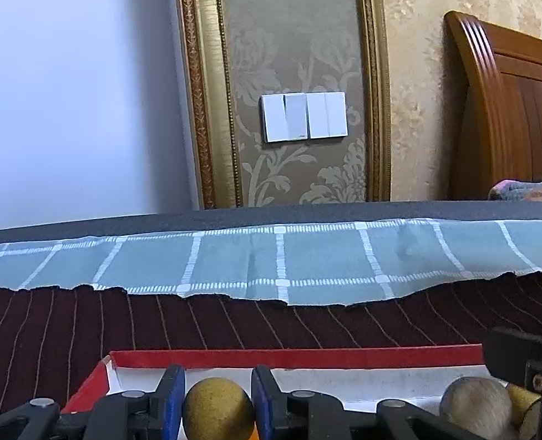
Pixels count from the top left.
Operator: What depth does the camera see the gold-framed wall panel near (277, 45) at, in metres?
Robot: 0.730
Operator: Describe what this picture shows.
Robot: A black gripper holds a round yellowish-brown object over a red-rimmed white container, with striped and checked fabric, a patterned wall panel and carved wooden furniture behind it.
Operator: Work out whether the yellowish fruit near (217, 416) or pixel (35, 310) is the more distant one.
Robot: pixel (35, 310)
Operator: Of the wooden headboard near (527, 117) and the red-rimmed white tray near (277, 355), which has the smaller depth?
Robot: red-rimmed white tray
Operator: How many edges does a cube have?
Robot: A cube has twelve edges.
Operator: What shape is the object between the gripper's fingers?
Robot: It looks round, like a ball.
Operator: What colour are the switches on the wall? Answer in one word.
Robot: White
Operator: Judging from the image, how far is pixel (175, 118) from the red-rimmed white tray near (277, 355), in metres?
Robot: 0.665
